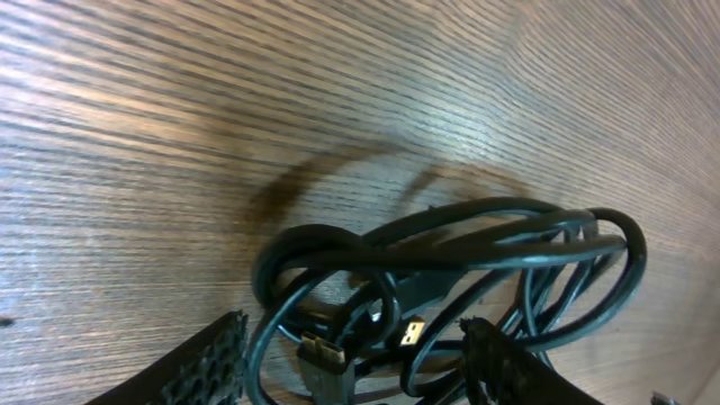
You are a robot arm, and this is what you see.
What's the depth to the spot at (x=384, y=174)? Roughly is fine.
Approximately 128mm.
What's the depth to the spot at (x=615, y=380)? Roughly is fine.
Approximately 383mm.
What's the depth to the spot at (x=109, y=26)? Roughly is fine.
Approximately 77mm.
